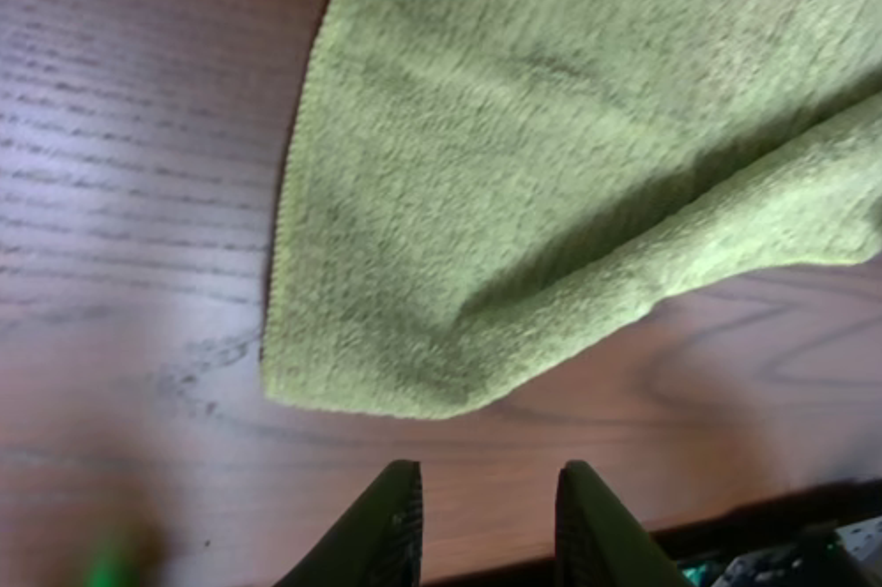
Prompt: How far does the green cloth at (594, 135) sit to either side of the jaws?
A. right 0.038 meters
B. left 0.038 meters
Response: A. right 0.038 meters

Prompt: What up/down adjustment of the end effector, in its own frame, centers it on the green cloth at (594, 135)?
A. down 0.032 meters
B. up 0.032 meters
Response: B. up 0.032 meters

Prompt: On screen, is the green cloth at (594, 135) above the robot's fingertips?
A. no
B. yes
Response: B. yes

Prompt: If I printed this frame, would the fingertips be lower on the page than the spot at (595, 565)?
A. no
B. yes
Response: A. no

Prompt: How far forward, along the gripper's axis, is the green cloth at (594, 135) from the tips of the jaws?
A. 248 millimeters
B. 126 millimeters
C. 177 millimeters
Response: B. 126 millimeters

